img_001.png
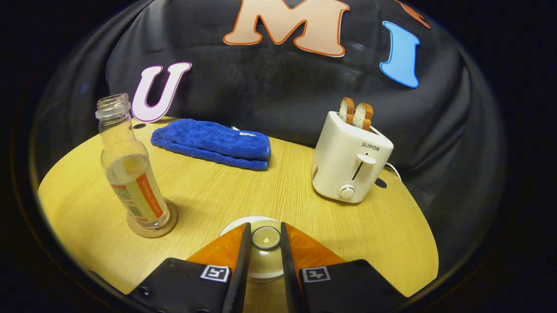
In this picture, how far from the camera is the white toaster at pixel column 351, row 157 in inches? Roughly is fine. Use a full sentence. From where the picture was taken, the white toaster at pixel column 351, row 157 is about 10 in away.
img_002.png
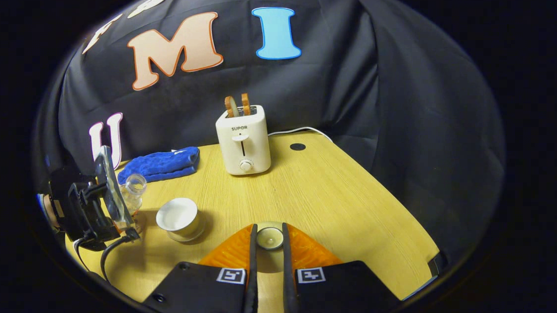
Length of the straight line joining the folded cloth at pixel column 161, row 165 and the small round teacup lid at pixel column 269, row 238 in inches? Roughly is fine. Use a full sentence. In the real scene, the folded cloth at pixel column 161, row 165 and the small round teacup lid at pixel column 269, row 238 are separated by 20 in, point to point.
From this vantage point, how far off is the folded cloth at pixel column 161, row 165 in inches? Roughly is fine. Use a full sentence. Measured from the camera, the folded cloth at pixel column 161, row 165 is 17 in away.
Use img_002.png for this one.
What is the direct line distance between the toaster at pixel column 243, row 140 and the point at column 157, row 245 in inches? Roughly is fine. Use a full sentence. The distance separating the toaster at pixel column 243, row 140 and the point at column 157, row 245 is roughly 13 in.
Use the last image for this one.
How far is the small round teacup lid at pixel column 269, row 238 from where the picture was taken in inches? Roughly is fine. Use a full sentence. The distance between the lens and the small round teacup lid at pixel column 269, row 238 is 5 in.
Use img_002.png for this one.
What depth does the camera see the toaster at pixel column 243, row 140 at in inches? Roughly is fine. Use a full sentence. The toaster at pixel column 243, row 140 sits 13 in from the camera.
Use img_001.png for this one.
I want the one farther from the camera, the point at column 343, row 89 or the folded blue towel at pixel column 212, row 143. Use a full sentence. Depth comparison of the point at column 343, row 89 and the folded blue towel at pixel column 212, row 143: the farther is the point at column 343, row 89.
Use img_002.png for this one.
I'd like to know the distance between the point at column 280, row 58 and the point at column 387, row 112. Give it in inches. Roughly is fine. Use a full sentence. Taking depth into account, the point at column 280, row 58 and the point at column 387, row 112 are 20 in apart.
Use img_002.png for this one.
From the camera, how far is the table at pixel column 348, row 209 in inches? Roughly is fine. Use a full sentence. The camera sees the table at pixel column 348, row 209 at a depth of 11 in.
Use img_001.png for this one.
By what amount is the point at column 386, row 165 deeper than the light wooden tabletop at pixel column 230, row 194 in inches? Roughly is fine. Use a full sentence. The point at column 386, row 165 sits deeper in the scene than the light wooden tabletop at pixel column 230, row 194, by 9 in.
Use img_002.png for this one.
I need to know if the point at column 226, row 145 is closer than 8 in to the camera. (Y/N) N.
